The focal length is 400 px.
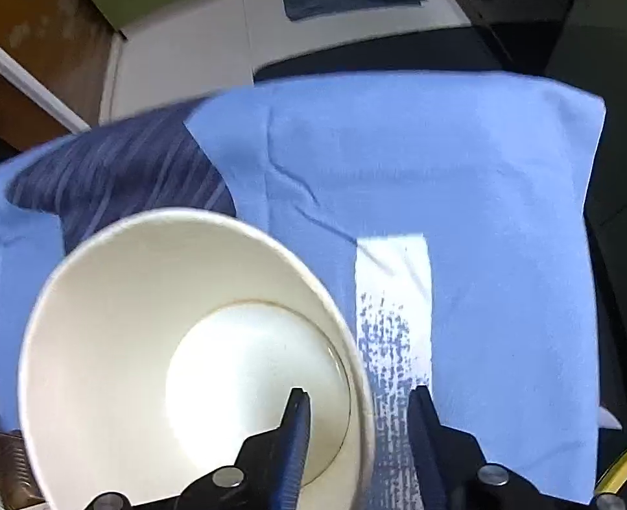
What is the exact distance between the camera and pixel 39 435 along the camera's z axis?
116mm

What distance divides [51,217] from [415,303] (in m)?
0.273

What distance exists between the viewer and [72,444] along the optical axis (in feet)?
0.415

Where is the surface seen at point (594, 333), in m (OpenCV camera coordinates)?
(0.154, 0.039, 0.177)

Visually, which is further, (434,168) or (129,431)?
(434,168)

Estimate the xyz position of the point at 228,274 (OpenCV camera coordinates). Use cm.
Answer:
(-3.3, 0.7, 15.2)

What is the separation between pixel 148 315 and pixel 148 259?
29mm

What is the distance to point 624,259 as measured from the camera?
0.669m

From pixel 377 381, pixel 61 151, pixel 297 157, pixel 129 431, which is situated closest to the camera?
pixel 129 431

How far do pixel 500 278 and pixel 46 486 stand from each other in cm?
22.9

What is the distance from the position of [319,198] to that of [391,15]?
128.8 cm

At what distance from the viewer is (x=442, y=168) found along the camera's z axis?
0.206 m

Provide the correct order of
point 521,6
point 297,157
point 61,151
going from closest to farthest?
1. point 297,157
2. point 61,151
3. point 521,6

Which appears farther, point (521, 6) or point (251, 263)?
point (521, 6)

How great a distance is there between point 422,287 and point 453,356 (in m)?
0.039

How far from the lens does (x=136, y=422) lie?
15.6cm

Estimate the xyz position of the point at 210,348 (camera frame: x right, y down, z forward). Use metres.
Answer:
(-0.048, 0.042, 0.177)

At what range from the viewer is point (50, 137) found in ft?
3.658

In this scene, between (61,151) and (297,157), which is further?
(61,151)

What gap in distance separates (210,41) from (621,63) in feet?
4.255

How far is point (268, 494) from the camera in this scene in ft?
0.224

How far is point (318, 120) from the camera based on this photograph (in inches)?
8.69

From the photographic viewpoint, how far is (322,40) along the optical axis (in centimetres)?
120.6
